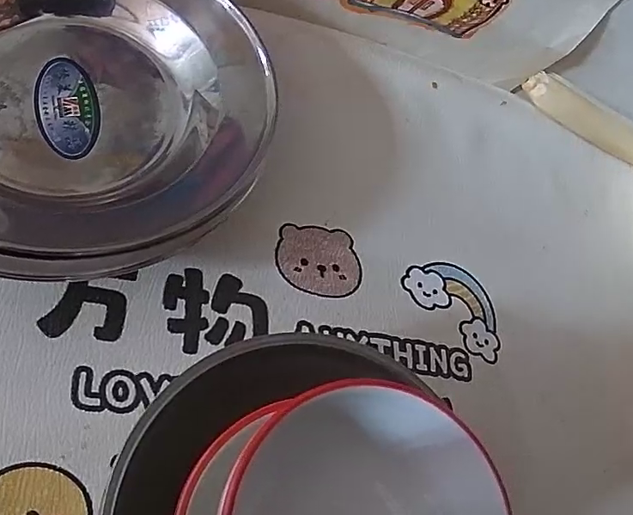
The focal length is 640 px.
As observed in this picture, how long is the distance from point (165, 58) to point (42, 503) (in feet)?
0.605

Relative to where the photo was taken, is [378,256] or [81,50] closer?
[81,50]

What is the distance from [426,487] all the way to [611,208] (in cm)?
29.3

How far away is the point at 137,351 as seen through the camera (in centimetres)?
21.7

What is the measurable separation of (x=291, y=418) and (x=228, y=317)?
0.093 metres

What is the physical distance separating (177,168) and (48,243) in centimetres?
6.3

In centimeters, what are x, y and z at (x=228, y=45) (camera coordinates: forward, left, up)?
(26.0, 3.4, 9.1)

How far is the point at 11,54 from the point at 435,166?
0.206 m

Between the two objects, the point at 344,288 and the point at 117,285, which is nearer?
the point at 117,285

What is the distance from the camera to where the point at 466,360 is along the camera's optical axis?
28.3cm

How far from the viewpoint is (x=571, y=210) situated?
37.0cm

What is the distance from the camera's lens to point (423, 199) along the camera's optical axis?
31.3 centimetres

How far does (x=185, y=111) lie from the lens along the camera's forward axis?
25.3 cm

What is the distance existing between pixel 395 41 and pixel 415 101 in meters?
0.042

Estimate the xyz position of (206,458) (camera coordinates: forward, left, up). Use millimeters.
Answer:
(150, 27, -49)

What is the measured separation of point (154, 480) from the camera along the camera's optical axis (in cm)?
15.1

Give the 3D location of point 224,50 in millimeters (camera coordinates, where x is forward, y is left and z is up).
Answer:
(259, 36, 88)

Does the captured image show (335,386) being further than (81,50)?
No

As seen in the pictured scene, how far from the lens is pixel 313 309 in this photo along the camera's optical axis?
0.257m

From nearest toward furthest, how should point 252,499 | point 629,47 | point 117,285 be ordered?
point 252,499 → point 117,285 → point 629,47

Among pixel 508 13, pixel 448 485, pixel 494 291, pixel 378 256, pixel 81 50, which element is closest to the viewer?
pixel 448 485

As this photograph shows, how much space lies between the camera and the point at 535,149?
37.3 cm

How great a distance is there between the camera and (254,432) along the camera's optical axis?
14.4cm
